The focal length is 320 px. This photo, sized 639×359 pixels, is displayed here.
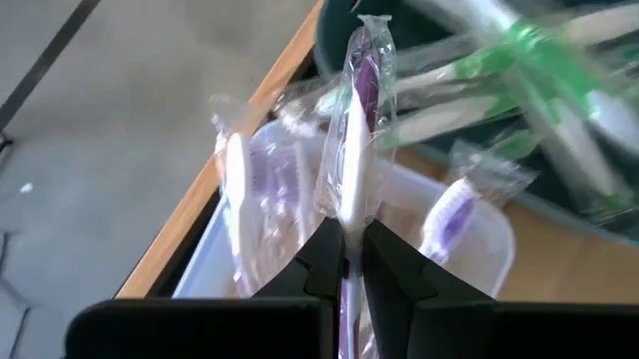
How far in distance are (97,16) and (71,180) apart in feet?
2.22

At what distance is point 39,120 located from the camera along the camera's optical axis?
4.036ft

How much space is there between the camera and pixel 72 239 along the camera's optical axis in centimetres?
112.6

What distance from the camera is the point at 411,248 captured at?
81 mm

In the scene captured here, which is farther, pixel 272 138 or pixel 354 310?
pixel 272 138

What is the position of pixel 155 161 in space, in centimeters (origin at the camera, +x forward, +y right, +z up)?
(114.1, -58.9, 7.5)

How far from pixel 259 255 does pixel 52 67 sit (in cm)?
160.9

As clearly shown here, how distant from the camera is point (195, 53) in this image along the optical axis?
120.4cm

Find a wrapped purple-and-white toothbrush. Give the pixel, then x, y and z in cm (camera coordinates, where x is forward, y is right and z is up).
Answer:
(356, 131), at (9.5, 1.0, 1.5)

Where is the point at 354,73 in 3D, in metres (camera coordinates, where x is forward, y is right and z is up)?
(0.096, 0.010, 0.032)

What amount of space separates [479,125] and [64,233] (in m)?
1.40

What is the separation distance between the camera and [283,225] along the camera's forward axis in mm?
142

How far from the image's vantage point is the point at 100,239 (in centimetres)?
111.2

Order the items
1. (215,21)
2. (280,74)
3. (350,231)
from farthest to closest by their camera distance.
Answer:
(215,21) > (280,74) > (350,231)

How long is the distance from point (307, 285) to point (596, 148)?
0.17 meters

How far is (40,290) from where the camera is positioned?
1.11 m

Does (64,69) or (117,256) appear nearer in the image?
(117,256)

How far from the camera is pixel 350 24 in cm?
14.6
